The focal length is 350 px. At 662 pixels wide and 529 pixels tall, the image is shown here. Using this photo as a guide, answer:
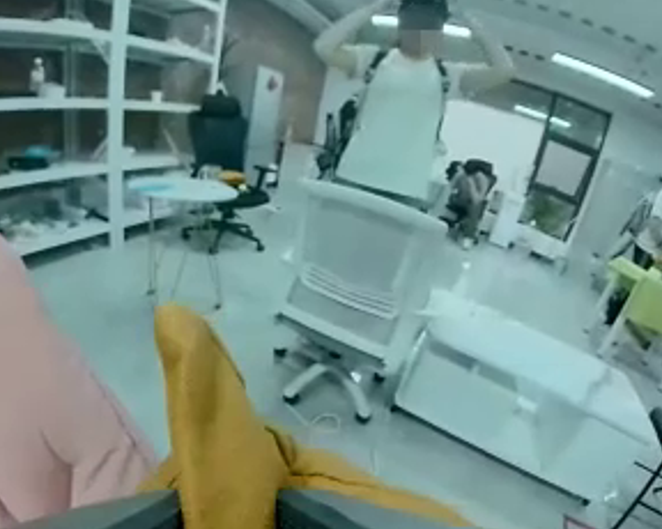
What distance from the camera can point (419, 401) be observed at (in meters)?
1.383

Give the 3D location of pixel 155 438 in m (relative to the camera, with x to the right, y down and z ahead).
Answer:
(-0.570, 0.582, 0.964)

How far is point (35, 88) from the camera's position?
1.440m

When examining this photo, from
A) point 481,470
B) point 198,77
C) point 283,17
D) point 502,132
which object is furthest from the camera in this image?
point 502,132

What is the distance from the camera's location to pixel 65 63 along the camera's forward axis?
1.910 metres

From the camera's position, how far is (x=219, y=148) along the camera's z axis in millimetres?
2644

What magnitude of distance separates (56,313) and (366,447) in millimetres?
1592

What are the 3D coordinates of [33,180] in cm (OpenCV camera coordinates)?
(-165.3, -55.9, 152.8)

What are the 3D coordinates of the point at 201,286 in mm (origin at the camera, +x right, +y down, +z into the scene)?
(-775, 121, 1995)

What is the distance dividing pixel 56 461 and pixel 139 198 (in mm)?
2733

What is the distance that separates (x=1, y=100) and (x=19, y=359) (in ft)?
6.243

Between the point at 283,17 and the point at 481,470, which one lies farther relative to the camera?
the point at 283,17

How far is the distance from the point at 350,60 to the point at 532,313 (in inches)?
117.40

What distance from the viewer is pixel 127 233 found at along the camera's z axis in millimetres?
2472

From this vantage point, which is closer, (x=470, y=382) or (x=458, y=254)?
(x=470, y=382)

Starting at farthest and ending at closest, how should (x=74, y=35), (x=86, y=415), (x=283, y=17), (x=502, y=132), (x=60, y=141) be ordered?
1. (x=502, y=132)
2. (x=283, y=17)
3. (x=60, y=141)
4. (x=74, y=35)
5. (x=86, y=415)

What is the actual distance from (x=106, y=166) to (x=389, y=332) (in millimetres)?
2066

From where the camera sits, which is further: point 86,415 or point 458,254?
point 458,254

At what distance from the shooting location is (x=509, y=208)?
5.463 m

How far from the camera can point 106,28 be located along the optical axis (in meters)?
2.113

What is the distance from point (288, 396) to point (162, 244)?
173.9cm

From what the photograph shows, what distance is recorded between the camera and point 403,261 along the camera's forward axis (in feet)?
3.408

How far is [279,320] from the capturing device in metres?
1.239
